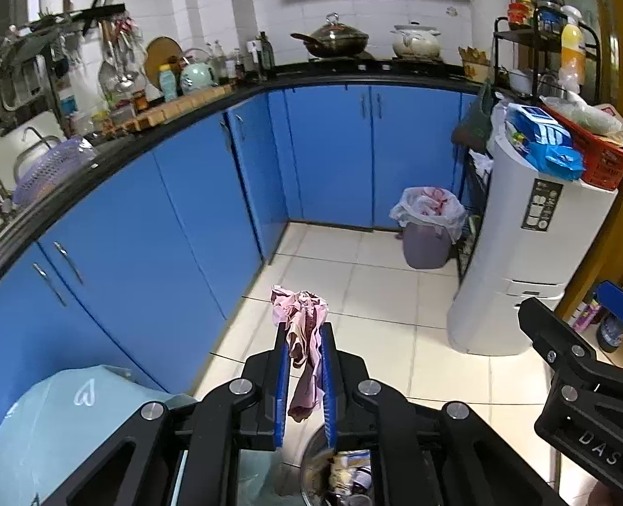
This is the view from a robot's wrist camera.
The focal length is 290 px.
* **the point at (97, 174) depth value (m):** 0.47
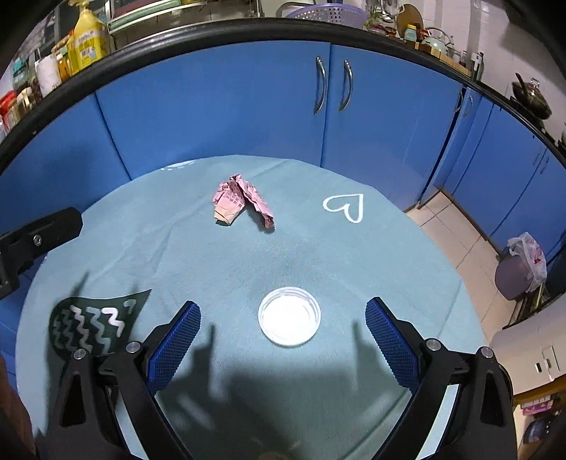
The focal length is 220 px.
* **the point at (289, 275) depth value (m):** 0.17
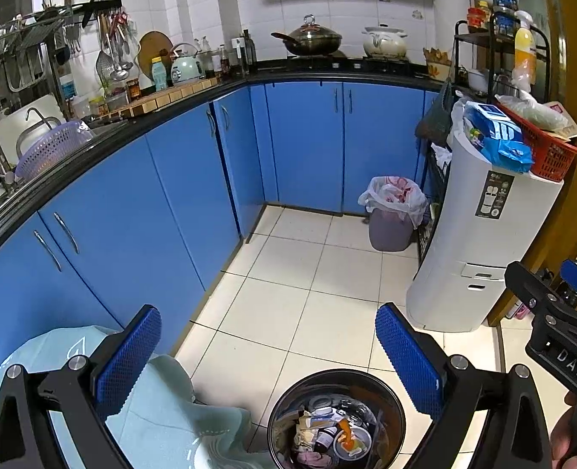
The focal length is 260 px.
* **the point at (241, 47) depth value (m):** 1.26
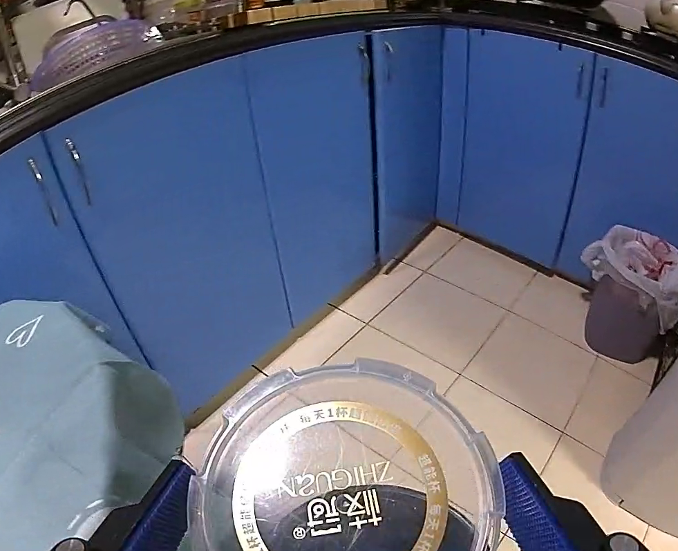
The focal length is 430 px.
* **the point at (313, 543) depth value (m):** 0.09
